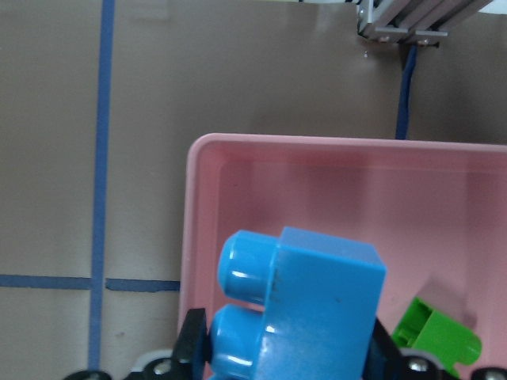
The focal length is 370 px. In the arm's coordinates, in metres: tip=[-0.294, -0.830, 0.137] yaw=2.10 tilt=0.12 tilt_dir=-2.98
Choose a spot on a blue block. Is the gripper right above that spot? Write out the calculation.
Blue block: at (318, 283)
Going straight down, the gripper lands at: (284, 323)
Gap right in the image ≈ 0.012 m
Gap up in the image ≈ 0.019 m
Image right, in the arm's axes = (cos(yaw), sin(yaw)) = (cos(2.10), sin(2.10)) = (-0.505, 0.863)
Image up, in the arm's axes = (-sin(yaw), cos(yaw)) = (-0.863, -0.505)
Move = gap right · image right + gap up · image up = 0.012 · (-0.505, 0.863) + 0.019 · (-0.863, -0.505) = (-0.022, 0.001) m
Target = tip + move = (-0.294, -0.830) + (-0.022, 0.001) = (-0.316, -0.829) m
Length of the move = √((-0.022)² + 0.001²) = 0.022 m
Lined up (within 0.02 m)? 0.022 ≥ 0.02, so no
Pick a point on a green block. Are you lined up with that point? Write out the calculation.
Green block: at (425, 328)
Going straight down, the gripper lands at: (284, 323)
Gap right in the image ≈ 0.118 m
Gap up in the image ≈ -0.049 m
Image right, in the arm's axes = (cos(yaw), sin(yaw)) = (cos(2.10), sin(2.10)) = (-0.505, 0.863)
Image up, in the arm's axes = (-sin(yaw), cos(yaw)) = (-0.863, -0.505)
Move = gap right · image right + gap up · image up = 0.118 · (-0.505, 0.863) + (-0.049) · (-0.863, -0.505) = (-0.017, 0.127) m
Target = tip + move = (-0.294, -0.830) + (-0.017, 0.127) = (-0.311, -0.703) m
Length of the move = √((-0.017)² + 0.127²) = 0.128 m
Lined up (within 0.02 m)? 0.128 ≥ 0.02, so no
